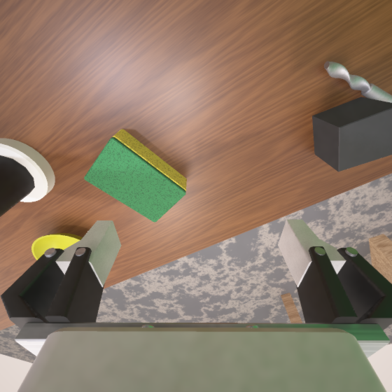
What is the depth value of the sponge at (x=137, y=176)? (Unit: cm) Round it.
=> 24 centimeters
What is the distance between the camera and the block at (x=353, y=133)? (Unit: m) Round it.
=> 0.19 meters
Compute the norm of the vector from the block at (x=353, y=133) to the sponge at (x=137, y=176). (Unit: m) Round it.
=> 0.24 meters
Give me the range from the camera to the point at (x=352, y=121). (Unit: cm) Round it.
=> 19 centimeters
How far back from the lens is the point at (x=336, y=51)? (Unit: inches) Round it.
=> 8 inches
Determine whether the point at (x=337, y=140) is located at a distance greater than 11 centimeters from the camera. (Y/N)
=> Y
